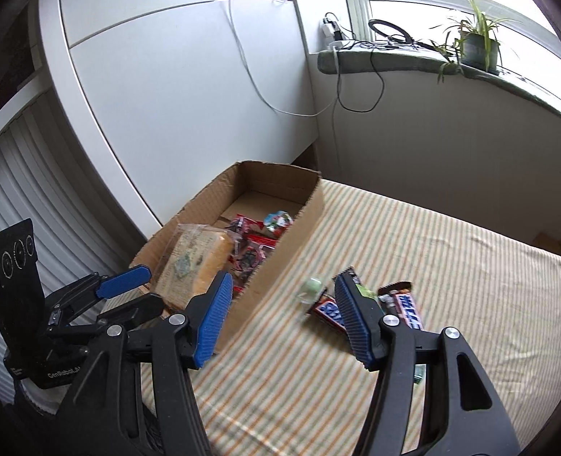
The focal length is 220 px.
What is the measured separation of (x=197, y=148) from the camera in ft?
1.318

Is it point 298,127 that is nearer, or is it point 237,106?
point 237,106

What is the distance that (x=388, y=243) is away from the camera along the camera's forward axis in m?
0.270

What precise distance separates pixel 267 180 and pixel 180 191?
0.589 feet

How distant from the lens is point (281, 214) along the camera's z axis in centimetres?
31.0

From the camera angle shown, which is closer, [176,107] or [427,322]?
[427,322]

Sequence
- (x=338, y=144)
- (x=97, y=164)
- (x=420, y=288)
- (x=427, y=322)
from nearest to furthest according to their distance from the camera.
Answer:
(x=427, y=322) < (x=420, y=288) < (x=97, y=164) < (x=338, y=144)

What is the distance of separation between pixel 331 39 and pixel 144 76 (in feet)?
2.080

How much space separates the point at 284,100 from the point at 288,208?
1.255ft

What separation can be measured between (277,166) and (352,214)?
135mm

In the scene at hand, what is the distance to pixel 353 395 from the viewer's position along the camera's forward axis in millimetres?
161

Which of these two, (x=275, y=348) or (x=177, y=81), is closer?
(x=275, y=348)

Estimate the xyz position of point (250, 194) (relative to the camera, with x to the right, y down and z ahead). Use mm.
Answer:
(-54, -60, 393)

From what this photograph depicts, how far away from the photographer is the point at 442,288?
0.681ft

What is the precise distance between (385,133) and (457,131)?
23.4 centimetres

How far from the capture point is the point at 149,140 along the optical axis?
1.019ft

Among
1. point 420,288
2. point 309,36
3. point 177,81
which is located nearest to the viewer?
point 420,288

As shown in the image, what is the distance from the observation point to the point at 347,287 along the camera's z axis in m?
0.102

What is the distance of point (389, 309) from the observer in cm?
20.1

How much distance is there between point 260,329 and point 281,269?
78 mm

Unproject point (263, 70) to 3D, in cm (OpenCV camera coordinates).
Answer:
(-4.4, -39.0, 45.0)

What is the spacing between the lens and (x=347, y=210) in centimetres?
32.2

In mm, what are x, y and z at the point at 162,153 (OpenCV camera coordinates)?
(-212, -132, 341)
